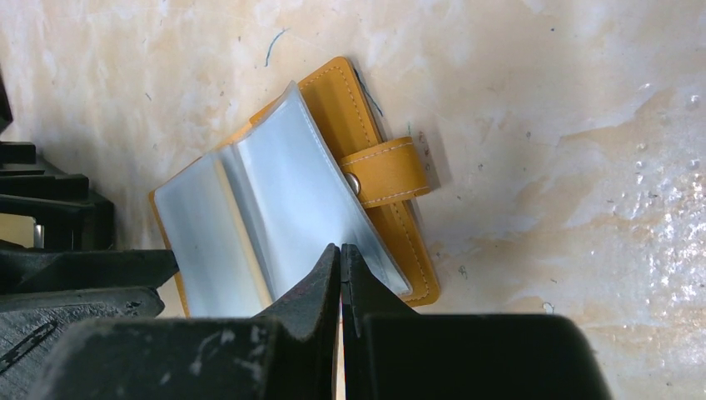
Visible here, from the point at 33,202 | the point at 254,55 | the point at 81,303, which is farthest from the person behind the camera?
the point at 33,202

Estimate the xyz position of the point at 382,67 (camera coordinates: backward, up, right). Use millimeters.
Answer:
(-141, 53, 11)

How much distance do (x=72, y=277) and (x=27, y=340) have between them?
67mm

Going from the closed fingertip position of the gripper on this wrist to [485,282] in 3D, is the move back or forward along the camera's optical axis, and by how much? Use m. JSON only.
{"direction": "back", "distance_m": 0.019}

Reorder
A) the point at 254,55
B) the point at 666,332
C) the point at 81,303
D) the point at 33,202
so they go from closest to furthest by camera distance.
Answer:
the point at 666,332
the point at 81,303
the point at 254,55
the point at 33,202

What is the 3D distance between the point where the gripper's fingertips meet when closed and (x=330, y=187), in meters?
0.027

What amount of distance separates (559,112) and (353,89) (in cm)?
7.4

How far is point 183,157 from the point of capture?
0.685 ft

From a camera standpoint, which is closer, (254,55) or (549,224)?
(549,224)

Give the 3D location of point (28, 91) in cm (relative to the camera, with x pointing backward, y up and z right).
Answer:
(-30.5, 9.5, -27.8)

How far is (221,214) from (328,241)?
6.5 cm

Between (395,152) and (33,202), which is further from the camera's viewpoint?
(33,202)

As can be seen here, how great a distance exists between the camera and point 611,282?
0.110m

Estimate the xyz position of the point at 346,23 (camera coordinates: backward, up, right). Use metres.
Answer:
(-0.146, 0.073, -0.003)

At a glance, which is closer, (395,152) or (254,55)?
(395,152)

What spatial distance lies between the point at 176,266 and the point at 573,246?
0.646ft

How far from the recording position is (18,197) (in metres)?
0.217

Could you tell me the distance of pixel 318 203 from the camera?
0.152 metres

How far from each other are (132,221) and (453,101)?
0.226 metres

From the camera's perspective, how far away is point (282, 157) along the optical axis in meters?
0.159

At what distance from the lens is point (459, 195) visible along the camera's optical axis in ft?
0.430

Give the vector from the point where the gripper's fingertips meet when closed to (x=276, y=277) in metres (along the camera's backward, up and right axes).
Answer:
(-0.024, -0.015, -0.033)

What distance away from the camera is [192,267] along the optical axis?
0.200 m

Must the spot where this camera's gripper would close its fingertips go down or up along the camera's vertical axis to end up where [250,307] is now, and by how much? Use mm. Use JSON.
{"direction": "down", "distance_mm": 33}

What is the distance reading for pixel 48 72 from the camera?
0.283m

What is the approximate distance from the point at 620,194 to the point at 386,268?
8.0 cm

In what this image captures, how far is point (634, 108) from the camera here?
0.103 metres
